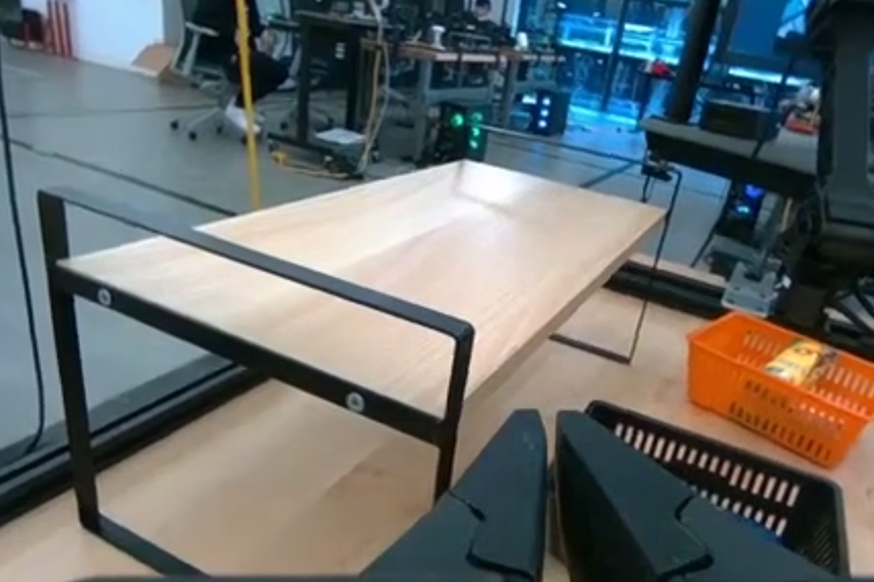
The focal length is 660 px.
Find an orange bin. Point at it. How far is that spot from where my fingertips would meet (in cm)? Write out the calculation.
Where the fingertips would meet: at (546, 432), depth ≈ 11.0 cm
Orange bin: at (813, 415), depth ≈ 51.3 cm
Forward = object depth - fingertip depth = 51.3 - 11.0 = 40.3 cm
Right of the fingertips ≈ 24.6 cm
Down from the fingertips ≈ 5.8 cm
Distance = √(forward² + right² + down²) = √(40.3² + 24.6² + 5.8²) = 47.6 cm
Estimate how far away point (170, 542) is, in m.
0.359
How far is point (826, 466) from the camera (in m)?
0.521
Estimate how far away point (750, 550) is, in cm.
6.2
